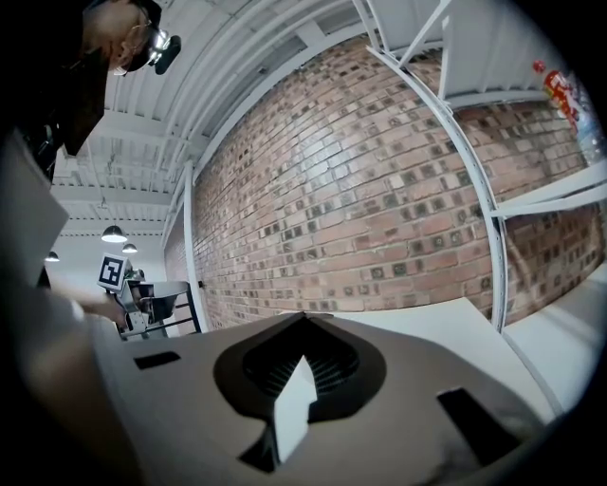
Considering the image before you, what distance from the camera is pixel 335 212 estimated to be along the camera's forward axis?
0.580 m

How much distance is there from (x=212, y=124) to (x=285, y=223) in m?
2.109

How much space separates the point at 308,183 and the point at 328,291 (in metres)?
0.504

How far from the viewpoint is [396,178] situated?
43.9cm

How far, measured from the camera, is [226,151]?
1149 millimetres

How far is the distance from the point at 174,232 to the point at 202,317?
2.534 metres

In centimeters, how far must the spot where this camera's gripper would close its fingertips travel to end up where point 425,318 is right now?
47.3

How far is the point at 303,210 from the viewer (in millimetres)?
669

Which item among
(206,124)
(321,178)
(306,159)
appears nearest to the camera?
(321,178)

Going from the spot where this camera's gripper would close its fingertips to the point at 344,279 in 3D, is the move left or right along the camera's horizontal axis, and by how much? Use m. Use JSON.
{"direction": "right", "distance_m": 0.172}

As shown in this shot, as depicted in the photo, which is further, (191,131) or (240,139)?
(191,131)

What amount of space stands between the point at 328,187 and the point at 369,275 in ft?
1.310

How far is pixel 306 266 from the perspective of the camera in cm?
66.4

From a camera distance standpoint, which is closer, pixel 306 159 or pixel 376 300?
pixel 376 300

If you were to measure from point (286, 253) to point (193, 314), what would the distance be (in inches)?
64.19

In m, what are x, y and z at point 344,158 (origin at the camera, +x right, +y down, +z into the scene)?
(0.171, -0.348, 0.546)

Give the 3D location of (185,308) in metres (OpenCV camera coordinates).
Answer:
(-1.501, 0.844, 1.407)

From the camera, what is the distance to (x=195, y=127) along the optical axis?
1.137 m

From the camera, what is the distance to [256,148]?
34.48 inches

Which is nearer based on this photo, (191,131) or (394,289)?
(394,289)

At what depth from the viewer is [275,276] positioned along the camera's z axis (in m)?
0.782

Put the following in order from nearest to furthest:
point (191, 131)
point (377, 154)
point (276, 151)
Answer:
point (377, 154) < point (276, 151) < point (191, 131)

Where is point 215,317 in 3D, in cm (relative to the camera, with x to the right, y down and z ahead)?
(-100.4, 86.6, 136.5)

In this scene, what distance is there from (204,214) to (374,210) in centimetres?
170.3

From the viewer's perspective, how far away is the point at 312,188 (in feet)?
2.091

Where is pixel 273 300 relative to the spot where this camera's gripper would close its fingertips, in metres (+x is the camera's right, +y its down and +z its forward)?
(-0.173, 0.295, 0.690)

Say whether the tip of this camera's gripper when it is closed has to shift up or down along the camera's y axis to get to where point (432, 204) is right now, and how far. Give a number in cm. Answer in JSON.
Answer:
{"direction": "up", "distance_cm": 17.7}
